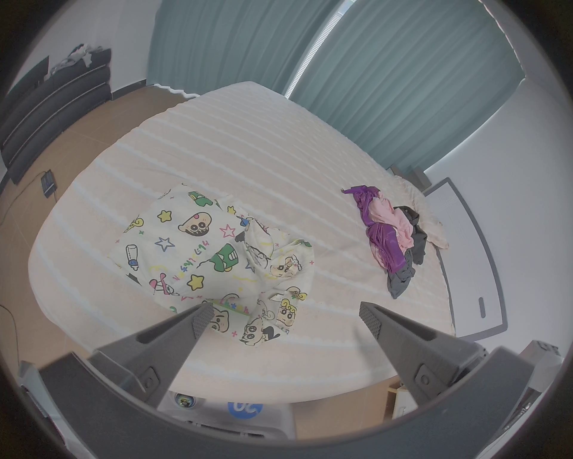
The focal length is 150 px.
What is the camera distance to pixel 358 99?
3.511 ft

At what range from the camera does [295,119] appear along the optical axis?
0.752 metres

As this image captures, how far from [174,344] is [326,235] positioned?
407mm

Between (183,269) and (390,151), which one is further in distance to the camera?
(390,151)

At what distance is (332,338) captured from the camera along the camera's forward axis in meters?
0.284

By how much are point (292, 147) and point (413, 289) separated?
80.3 cm

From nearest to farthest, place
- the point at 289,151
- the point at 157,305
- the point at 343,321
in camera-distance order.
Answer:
1. the point at 157,305
2. the point at 343,321
3. the point at 289,151

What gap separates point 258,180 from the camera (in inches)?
15.64

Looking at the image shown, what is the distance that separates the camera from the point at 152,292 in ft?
0.570

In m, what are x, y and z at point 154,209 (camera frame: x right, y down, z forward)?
(-0.214, -0.032, 0.206)

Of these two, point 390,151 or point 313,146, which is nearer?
point 313,146

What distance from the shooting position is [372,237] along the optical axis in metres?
0.510

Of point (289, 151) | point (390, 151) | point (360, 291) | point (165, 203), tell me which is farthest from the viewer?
point (390, 151)

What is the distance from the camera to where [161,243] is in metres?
0.189

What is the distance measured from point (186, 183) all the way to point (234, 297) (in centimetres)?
26.0

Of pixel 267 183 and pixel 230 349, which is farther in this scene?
pixel 267 183

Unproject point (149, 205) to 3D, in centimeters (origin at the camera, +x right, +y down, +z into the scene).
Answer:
(-26.0, -4.6, 23.7)

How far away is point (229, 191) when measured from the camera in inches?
13.40

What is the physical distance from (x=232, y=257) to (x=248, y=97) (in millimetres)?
856

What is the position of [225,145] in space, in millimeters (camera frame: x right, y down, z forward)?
(-176, -248, 405)

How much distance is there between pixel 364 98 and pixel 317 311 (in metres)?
1.689

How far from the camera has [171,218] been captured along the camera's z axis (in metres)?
0.214

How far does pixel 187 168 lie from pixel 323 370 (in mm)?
530
